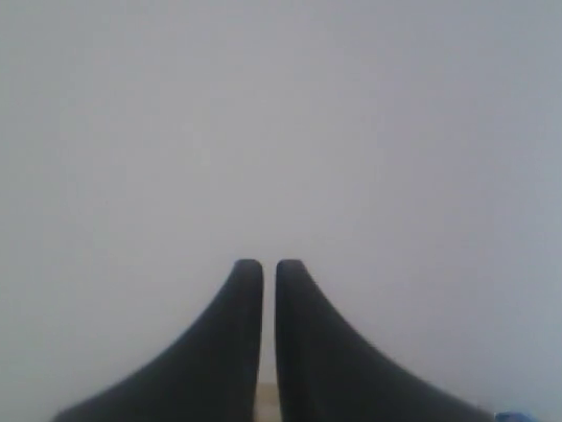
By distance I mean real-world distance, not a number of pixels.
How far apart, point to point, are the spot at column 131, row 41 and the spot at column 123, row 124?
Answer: ~5.7 centimetres
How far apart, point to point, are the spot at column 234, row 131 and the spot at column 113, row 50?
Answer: ~9.9 centimetres
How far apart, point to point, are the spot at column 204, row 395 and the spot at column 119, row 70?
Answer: ~32.4 centimetres
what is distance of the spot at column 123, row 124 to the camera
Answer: ~35.3 centimetres
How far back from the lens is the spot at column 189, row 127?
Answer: ~35.2 centimetres
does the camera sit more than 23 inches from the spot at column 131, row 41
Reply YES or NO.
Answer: NO
